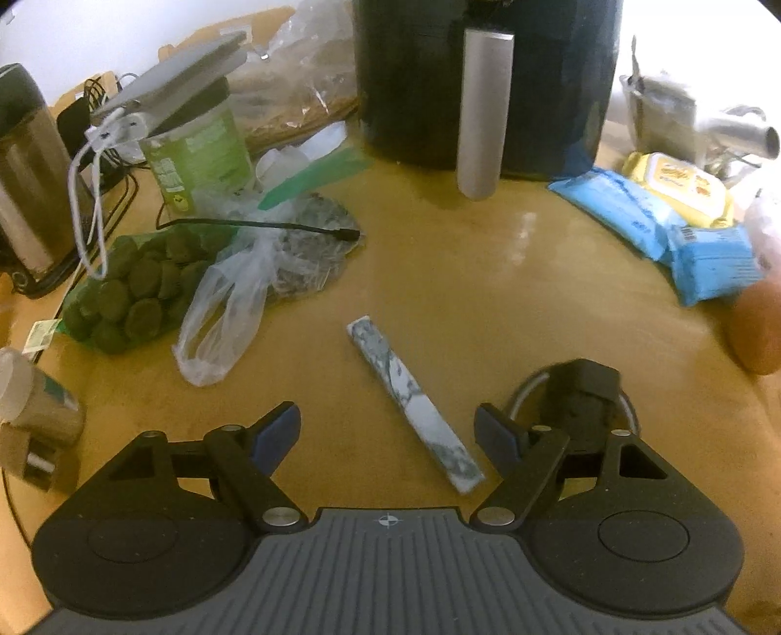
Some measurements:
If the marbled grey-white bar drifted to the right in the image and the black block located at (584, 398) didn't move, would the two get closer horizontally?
Yes
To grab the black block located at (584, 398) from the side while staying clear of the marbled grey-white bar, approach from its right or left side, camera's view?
Right
